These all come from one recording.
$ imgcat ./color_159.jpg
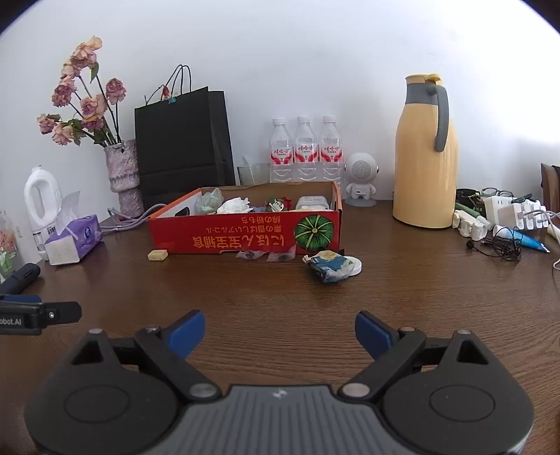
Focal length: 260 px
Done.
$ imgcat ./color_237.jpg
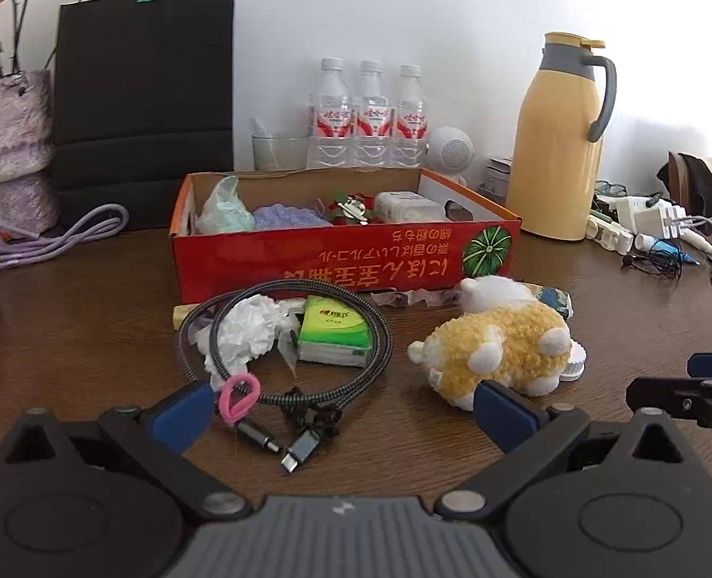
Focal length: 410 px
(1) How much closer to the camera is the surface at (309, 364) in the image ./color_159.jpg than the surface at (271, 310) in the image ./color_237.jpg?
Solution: 7.6 centimeters.
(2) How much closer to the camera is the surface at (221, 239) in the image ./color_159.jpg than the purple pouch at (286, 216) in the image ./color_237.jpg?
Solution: 9.7 centimeters.
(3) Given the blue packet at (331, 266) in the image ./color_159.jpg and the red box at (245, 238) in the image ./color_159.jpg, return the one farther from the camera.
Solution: The red box.
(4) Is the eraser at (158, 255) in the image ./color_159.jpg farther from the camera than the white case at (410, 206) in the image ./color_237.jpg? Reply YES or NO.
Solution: NO.
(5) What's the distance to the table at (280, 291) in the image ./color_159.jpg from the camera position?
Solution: 31.7 centimeters.
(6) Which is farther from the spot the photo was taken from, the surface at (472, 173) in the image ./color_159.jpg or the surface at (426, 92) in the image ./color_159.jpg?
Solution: The surface at (472, 173) in the image ./color_159.jpg.
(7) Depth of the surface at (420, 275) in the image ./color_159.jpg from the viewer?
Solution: 31.6 centimeters.
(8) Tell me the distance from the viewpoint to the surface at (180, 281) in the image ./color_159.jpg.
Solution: 35.2 centimeters.
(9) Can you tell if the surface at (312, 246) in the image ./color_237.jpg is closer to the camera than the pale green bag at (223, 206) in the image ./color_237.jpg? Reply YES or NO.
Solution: YES.
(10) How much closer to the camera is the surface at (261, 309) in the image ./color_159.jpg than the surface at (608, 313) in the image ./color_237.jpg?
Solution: 8.4 centimeters.
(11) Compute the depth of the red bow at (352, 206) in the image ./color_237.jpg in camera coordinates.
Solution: 49.6 centimeters.
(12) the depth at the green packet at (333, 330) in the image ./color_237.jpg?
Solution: 28.3 centimeters.
